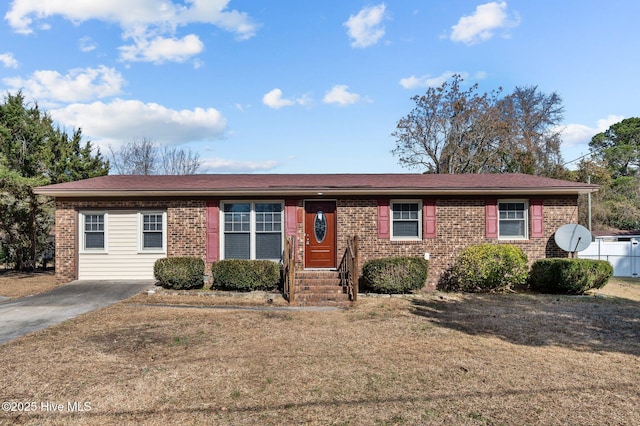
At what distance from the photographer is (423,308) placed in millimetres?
8719

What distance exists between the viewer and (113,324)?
707 cm

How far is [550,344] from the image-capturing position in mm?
6020

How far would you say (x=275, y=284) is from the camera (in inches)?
407

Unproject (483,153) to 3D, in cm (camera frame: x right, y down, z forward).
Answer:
(1125, -409, 2741)

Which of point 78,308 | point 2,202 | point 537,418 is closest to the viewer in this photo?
point 537,418

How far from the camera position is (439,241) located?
11445 millimetres

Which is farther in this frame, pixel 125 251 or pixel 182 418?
pixel 125 251

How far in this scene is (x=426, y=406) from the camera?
386 centimetres

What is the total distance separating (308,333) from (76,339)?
3571 millimetres

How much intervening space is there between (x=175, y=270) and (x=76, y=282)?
10.8ft

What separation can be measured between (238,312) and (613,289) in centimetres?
1094

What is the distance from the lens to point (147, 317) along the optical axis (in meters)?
7.64

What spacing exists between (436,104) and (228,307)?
79.9 feet

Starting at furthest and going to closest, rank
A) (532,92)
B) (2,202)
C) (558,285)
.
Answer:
(532,92)
(2,202)
(558,285)

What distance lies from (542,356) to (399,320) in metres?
2.65

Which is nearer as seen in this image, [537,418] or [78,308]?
[537,418]

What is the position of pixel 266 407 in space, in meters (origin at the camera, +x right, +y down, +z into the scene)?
(-0.52, 1.88, 3.85)

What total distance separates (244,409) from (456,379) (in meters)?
2.40

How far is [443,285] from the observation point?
11.4 meters

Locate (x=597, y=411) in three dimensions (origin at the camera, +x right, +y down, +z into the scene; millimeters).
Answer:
(2602, 1861, 3734)

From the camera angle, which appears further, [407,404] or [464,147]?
[464,147]

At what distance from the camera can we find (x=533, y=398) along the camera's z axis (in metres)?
4.03
